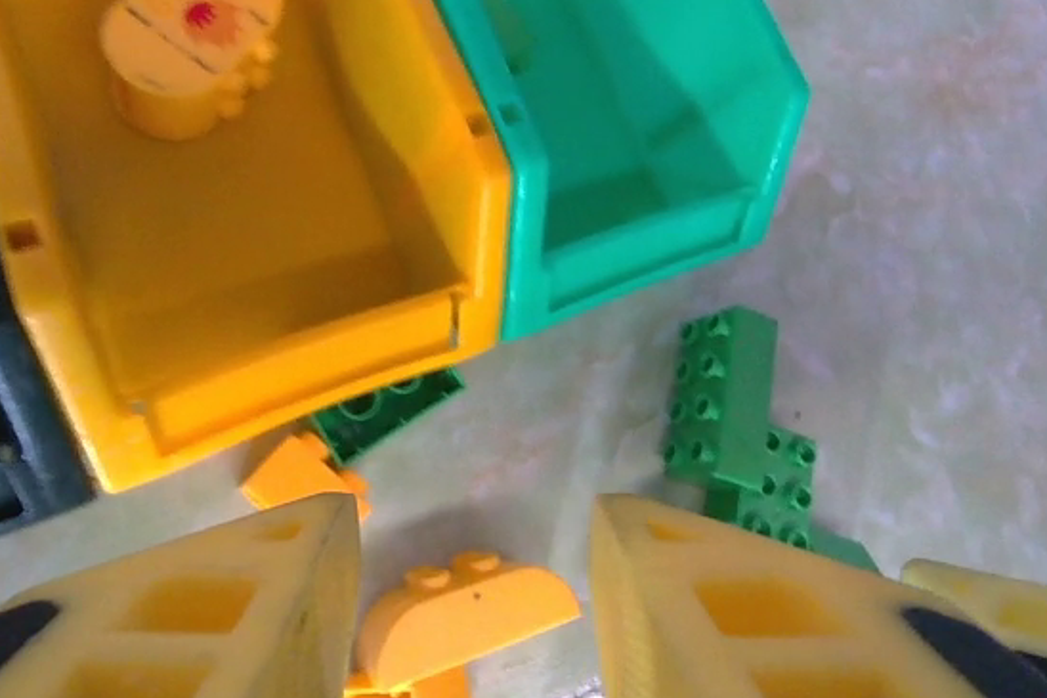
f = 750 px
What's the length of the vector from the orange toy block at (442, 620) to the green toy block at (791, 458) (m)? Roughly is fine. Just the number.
0.15
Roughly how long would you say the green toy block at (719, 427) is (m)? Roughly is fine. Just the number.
0.06
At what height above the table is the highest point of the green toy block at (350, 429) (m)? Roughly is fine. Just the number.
0.02
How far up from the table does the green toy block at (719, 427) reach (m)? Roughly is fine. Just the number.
0.03
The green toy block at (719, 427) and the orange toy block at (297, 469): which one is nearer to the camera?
orange toy block
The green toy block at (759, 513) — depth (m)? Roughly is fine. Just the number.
0.27
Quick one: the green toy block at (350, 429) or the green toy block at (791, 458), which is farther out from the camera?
green toy block at (791, 458)
